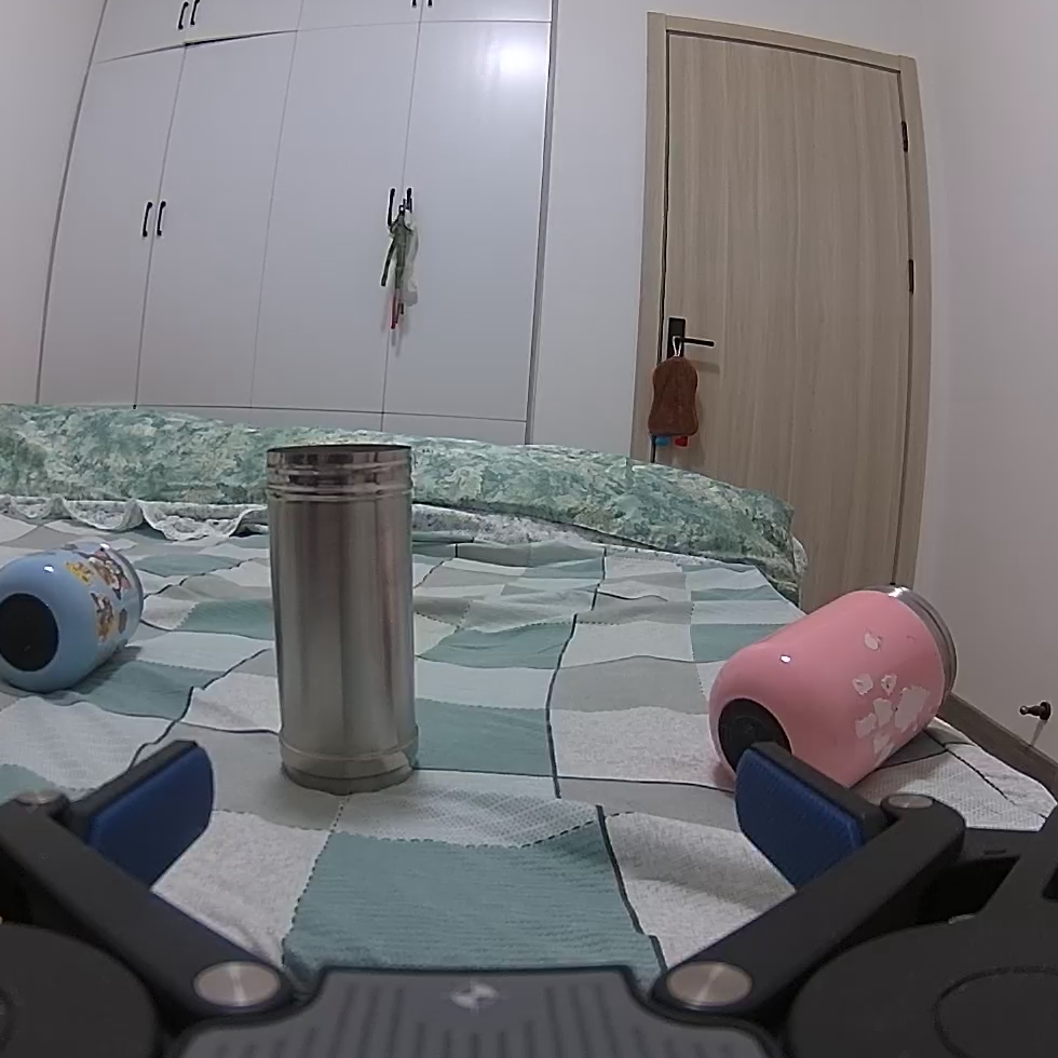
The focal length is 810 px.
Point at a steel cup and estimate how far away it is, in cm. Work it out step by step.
Pixel: (343, 616)
Opposite edges: (273, 619), (413, 616)
Size in pixels = √((413 - 273)² + (619 - 616)²) = 140 px
Physical size ≈ 6.0 cm
Distance = focal length · physical size / size in pixels = 810 · 6.0 / 140 = 34.7 cm
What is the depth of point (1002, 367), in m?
1.79
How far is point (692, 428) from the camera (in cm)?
224.3
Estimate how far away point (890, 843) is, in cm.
7.7
